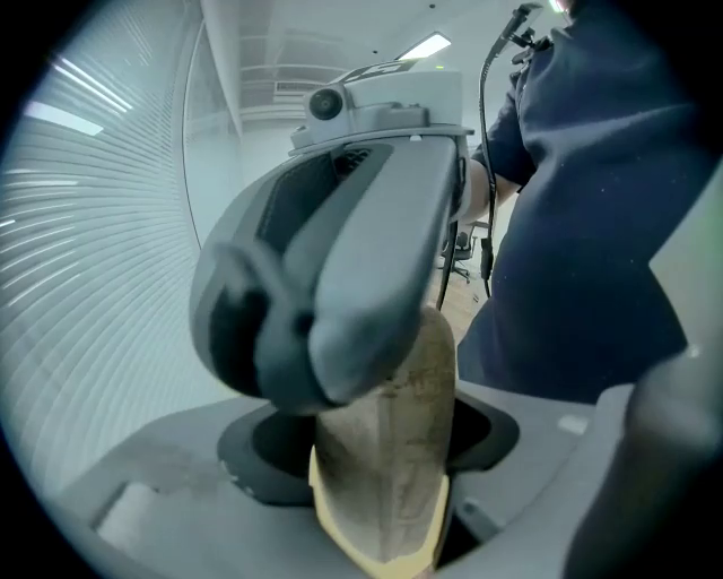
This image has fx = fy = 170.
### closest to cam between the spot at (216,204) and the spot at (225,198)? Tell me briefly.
The spot at (216,204).

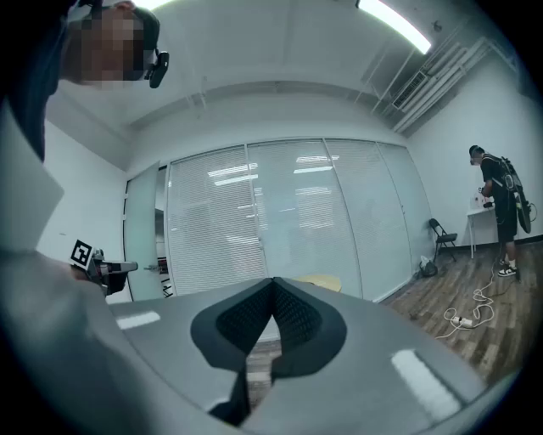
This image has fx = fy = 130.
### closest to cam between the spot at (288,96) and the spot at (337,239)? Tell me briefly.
The spot at (337,239).

